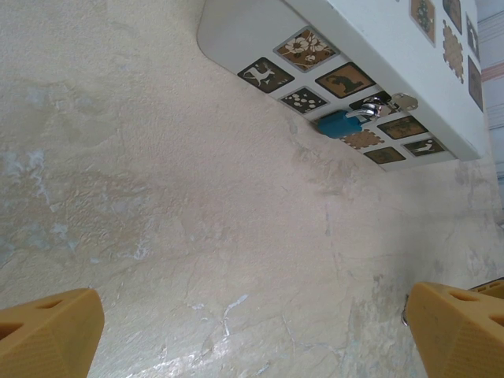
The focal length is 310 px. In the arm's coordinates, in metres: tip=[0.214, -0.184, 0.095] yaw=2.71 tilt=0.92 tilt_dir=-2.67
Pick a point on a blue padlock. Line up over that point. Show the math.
Blue padlock: at (342, 121)
Spot straight below the gripper: (149, 281)
Offset right in the image ≈ 0.124 m
Offset up in the image ≈ 0.110 m
Image right, in the arm's axes = (cos(yaw), sin(yaw)) = (cos(2.71), sin(2.71)) = (-0.908, 0.418)
Image up, in the arm's axes = (-sin(yaw), cos(yaw)) = (-0.418, -0.908)
Move = offset right × image right + offset up × image up = 0.124 × (-0.908, 0.418) + 0.110 × (-0.418, -0.908) = (-0.159, -0.048) m
Goal = tip + move = (0.214, -0.184) + (-0.159, -0.048) = (0.055, -0.232) m
Distance to move = √((-0.159)² + (-0.048)²) = 0.166 m
Lined up before the move (within 0.02 m)? 0.166 ≥ 0.02, so no
